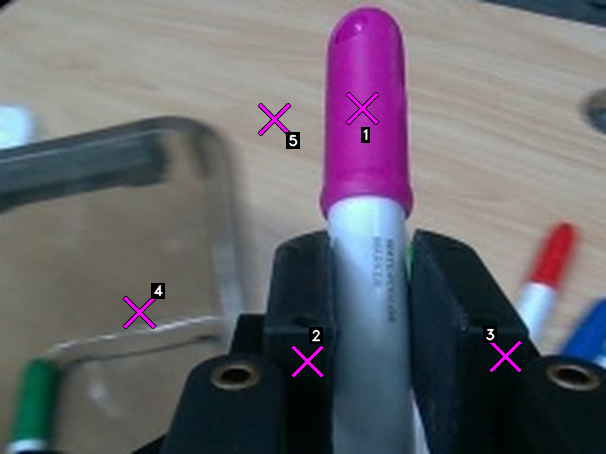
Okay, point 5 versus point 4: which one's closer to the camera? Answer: point 4
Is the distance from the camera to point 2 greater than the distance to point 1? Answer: Nope
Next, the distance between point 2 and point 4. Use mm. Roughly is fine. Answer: 289
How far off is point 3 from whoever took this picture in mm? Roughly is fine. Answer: 74
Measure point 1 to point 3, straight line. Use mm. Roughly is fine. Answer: 60
